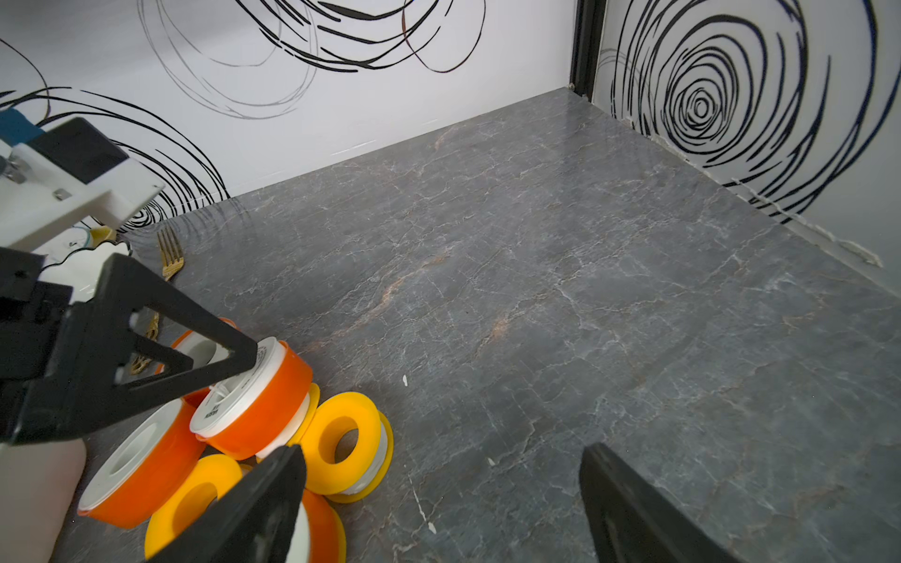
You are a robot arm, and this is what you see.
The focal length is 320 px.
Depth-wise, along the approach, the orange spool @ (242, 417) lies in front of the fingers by 2.8 in.
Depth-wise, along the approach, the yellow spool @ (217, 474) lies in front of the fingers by 2.6 in.
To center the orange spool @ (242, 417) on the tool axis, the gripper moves 4.8 in left and 2.6 in down.
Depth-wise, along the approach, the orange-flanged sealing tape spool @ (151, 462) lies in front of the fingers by 2.4 in.
